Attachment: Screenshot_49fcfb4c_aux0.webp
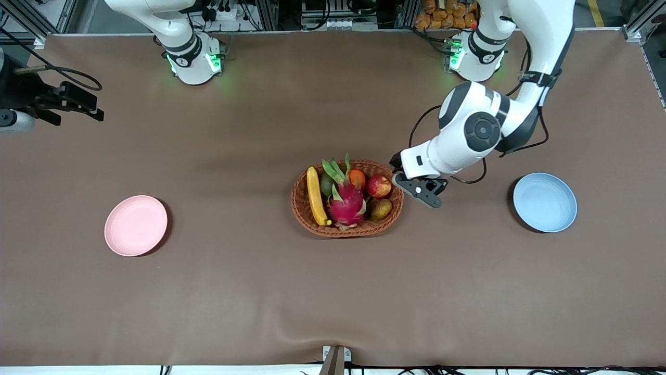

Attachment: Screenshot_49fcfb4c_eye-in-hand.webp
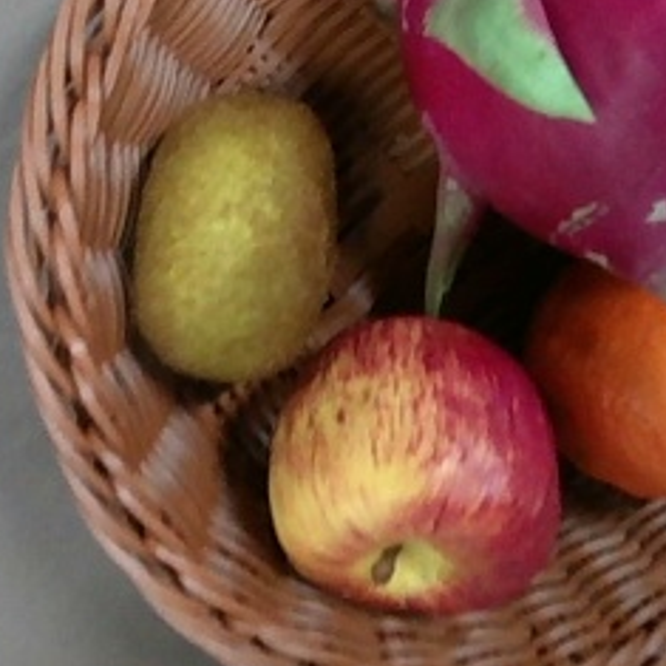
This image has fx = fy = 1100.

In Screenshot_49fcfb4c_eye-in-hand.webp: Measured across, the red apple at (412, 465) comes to 6.8 centimetres.
